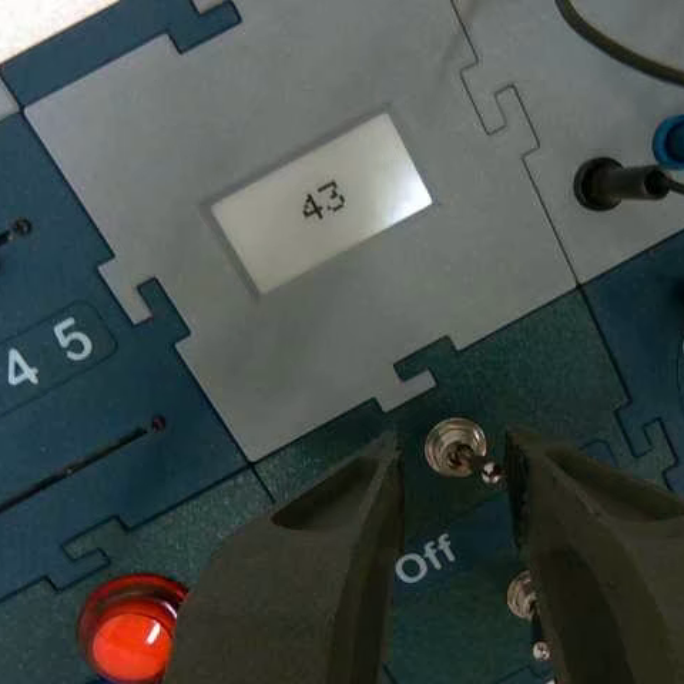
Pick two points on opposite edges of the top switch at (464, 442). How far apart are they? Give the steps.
Real size ~ 1.6 cm
Edges: (458, 477), (469, 420)
Apparent size = sqrt((469 - 458)**2 + (477 - 420)**2) = 58 px
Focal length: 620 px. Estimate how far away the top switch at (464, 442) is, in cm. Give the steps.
Depth = focal length * real size / apparent size = 620 * 1.6 / 58 = 17.1 cm
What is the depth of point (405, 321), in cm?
16.0
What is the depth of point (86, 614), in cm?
16.3
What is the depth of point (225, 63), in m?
0.141
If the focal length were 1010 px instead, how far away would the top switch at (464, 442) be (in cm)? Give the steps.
Depth = focal length * real size / apparent size = 1010 * 1.6 / 58 = 27.9 cm
